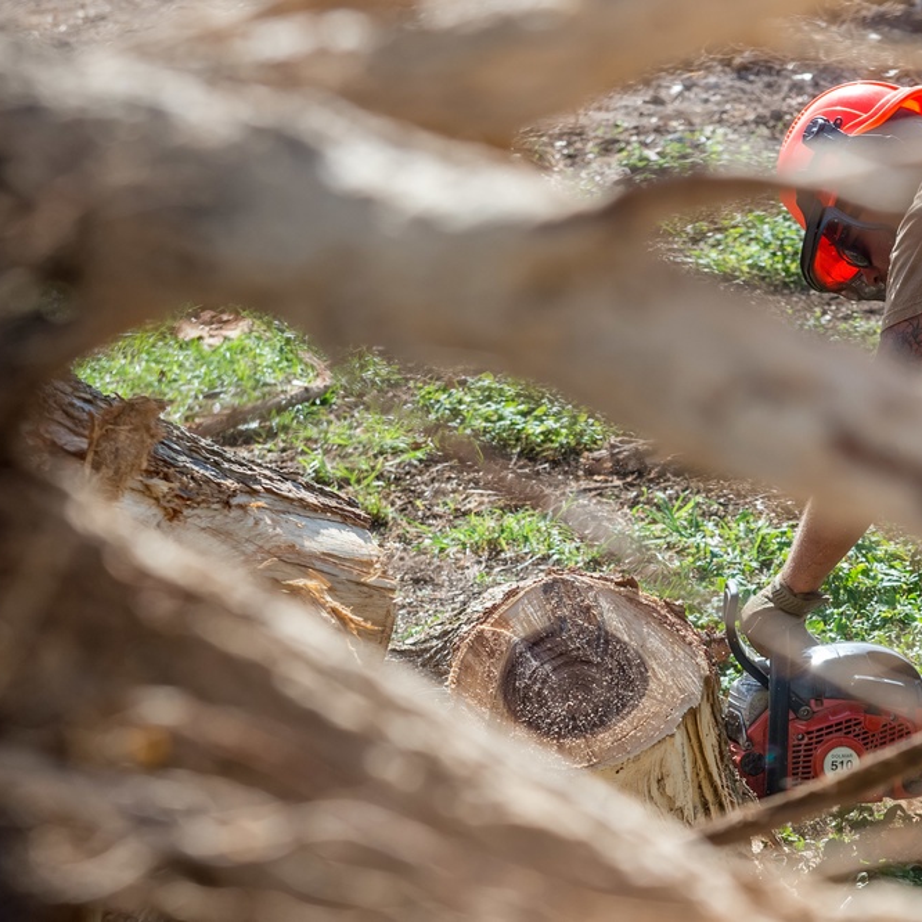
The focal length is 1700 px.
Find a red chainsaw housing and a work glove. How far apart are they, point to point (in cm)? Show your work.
Red chainsaw housing: at (854, 742), depth: about 246.7 cm
Work glove: at (780, 622), depth: about 255.1 cm
Gap in the image plane: about 19.5 cm
Depth gap = 255.1 - 246.7 = 8.4 cm
Distance = sqrt(gap in the image plane^2 + depth gap^2) = sqrt(19.5^2 + 8.4^2) = 21.2 cm
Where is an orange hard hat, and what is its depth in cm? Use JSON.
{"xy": [850, 121], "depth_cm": 261.1}
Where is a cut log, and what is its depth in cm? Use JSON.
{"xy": [222, 501], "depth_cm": 213.0}
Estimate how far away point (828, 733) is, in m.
2.46
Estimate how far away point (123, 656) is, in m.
1.41
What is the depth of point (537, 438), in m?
3.36
